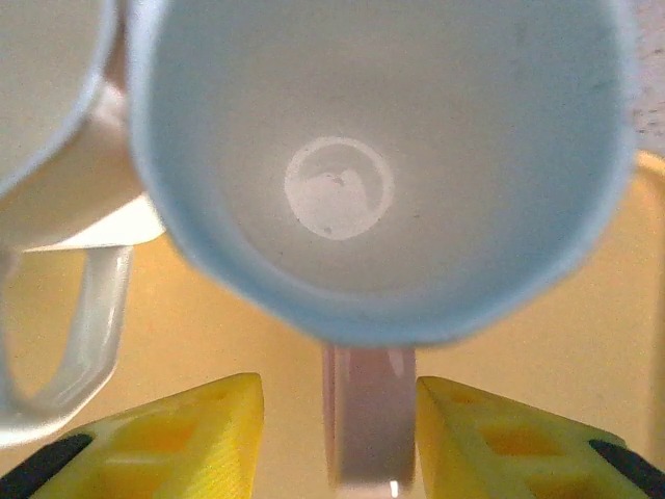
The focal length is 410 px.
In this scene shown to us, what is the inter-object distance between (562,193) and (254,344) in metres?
0.132

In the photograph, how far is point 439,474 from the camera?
7.4 cm

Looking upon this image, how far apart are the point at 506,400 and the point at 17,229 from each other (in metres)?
0.094

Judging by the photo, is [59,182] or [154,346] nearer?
[59,182]

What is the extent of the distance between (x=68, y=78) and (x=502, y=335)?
0.708 feet

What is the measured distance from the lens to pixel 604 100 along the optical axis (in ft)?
0.216

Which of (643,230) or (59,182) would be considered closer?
(59,182)

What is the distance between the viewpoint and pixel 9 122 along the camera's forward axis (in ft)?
0.545

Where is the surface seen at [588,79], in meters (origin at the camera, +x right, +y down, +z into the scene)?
(0.043, -0.028, 0.067)

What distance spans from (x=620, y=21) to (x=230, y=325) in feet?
0.498

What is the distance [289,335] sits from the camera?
0.168 meters

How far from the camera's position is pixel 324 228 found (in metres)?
0.162

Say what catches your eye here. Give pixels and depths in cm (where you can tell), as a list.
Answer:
- tray (551,322): 17.6 cm
- mug (384,156)

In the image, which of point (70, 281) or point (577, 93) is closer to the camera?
point (577, 93)

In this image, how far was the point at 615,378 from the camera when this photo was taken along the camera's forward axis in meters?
0.176

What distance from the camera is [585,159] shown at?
0.216 feet

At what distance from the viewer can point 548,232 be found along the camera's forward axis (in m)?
0.067

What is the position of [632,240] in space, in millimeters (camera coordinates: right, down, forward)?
(135, -4, 180)
